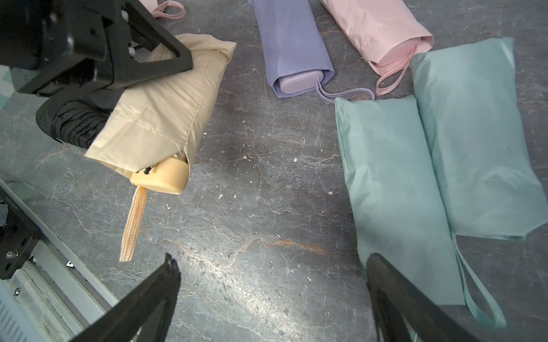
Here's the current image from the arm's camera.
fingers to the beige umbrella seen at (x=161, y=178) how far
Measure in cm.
about 11.1 centimeters
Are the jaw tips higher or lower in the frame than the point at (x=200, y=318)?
higher
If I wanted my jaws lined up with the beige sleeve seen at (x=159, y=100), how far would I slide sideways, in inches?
left 3.7 inches
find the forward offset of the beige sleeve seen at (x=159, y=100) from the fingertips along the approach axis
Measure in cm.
about 10.3 centimeters
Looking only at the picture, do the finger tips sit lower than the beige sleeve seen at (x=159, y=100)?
yes
